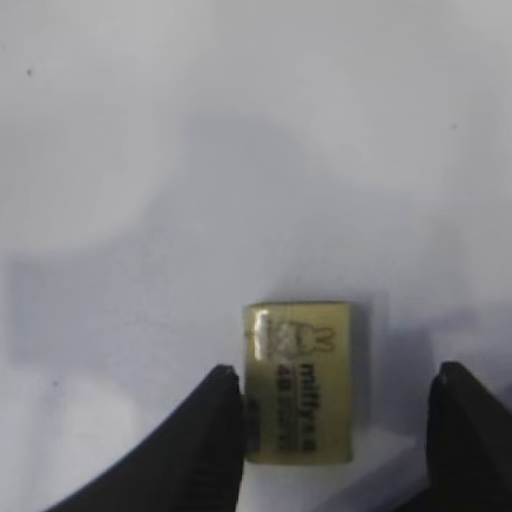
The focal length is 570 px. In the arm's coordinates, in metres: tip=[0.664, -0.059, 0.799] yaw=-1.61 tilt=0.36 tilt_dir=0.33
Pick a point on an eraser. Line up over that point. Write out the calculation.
Eraser: at (300, 382)
Spot straight below the gripper: (330, 380)
Gap right in the picture ≈ -0.005 m
Gap up in the picture ≈ 0.002 m
Picture right, in the arm's axes = (cos(yaw), sin(yaw)) = (cos(-1.61), sin(-1.61)) = (-0.039, -0.999)
Picture up, in the arm's axes = (-sin(yaw), cos(yaw)) = (0.999, -0.039)
Move = gap right × picture right + gap up × picture up = -0.005 × (-0.039, -0.999) + 0.002 × (0.999, -0.039) = (0.002, 0.005) m
Target = tip + move = (0.664, -0.059) + (0.002, 0.005) = (0.666, -0.054) m
Distance to move = √(0.002² + 0.005²) = 0.005 m
Lined up to begin with (within 0.02 m)? 0.005 < 0.02, so yes
